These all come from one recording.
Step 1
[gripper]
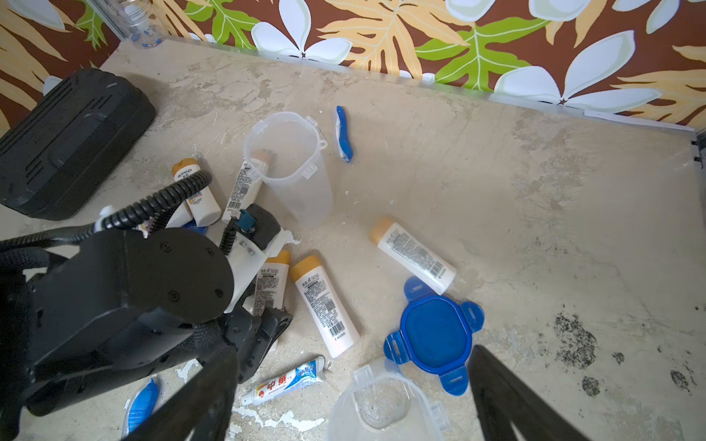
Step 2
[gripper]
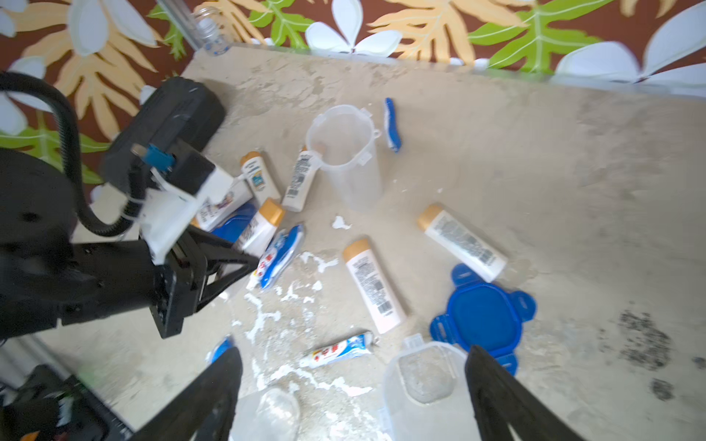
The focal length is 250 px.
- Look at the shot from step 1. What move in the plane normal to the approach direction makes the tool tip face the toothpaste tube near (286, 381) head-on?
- 7.8 centimeters to the left and 20.1 centimeters down.
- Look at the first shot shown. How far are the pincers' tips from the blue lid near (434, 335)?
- 24.9 centimeters.
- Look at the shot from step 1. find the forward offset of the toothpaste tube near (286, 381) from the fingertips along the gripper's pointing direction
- 11.8 centimeters.
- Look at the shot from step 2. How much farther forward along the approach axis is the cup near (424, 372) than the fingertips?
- 13.6 centimeters.
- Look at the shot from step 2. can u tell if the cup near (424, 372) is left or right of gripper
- Right.
